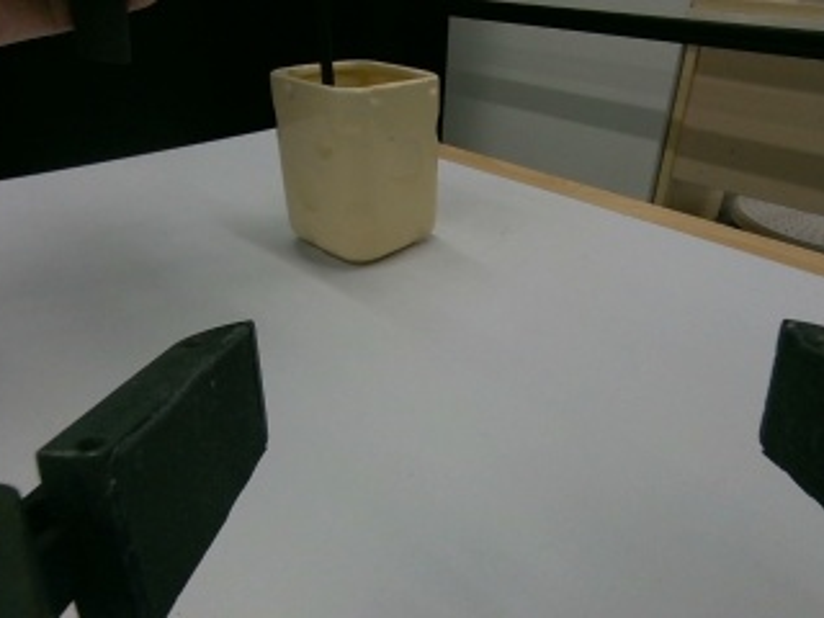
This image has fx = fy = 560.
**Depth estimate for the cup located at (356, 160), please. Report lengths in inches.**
12.6

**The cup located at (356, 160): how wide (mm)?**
96

